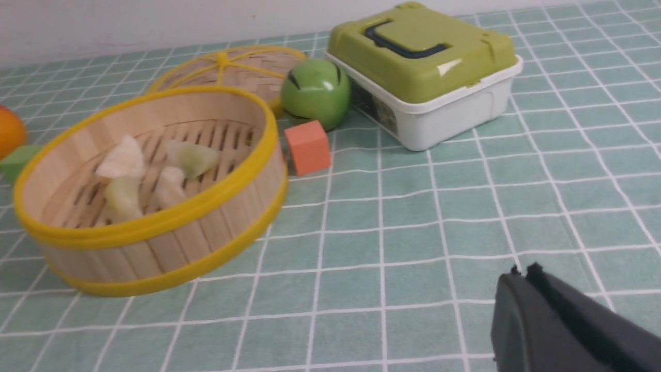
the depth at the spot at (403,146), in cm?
about 46.6 cm
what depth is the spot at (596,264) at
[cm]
about 31.8 cm
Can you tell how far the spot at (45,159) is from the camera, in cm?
about 42.9 cm
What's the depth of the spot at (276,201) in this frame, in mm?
about 409 mm
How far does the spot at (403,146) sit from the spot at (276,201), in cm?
about 14.2 cm
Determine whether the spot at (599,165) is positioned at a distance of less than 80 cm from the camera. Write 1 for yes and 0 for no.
1
